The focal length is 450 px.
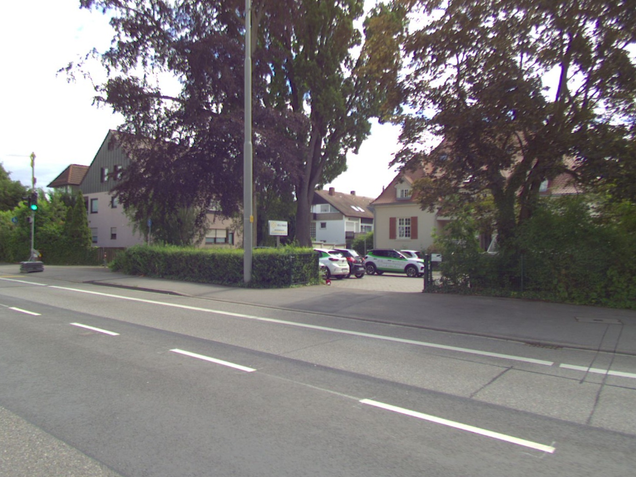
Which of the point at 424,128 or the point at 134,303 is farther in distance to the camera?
the point at 424,128

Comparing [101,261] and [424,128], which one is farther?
[101,261]

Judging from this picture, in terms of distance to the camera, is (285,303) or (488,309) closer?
(488,309)

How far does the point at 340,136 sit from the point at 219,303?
21.2 metres

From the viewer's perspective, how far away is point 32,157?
21721 mm

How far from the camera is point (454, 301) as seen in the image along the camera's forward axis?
12.5 m

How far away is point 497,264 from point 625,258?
2810 millimetres

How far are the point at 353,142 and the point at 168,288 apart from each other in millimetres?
21424

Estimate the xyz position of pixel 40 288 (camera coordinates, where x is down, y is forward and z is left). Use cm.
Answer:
(180, 1579, 1029)

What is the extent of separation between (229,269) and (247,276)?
1004mm

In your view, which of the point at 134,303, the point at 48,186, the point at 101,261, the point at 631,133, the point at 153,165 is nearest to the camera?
the point at 631,133

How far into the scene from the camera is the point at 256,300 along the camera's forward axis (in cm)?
1292

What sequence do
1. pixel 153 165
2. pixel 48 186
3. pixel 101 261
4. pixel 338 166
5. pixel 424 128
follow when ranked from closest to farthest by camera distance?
pixel 424 128 → pixel 153 165 → pixel 101 261 → pixel 338 166 → pixel 48 186

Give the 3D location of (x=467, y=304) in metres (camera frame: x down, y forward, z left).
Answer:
(1.59, 11.82, -3.65)

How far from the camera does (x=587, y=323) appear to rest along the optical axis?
974 centimetres

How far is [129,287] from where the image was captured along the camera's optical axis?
1569 centimetres

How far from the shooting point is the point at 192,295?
1363cm

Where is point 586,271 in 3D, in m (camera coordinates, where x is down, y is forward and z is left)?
(0.80, 12.25, -6.65)

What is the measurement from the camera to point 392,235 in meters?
39.2

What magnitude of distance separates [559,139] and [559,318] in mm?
4045

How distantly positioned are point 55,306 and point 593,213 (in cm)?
1347

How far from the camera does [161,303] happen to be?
1203 cm

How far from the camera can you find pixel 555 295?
1231 centimetres
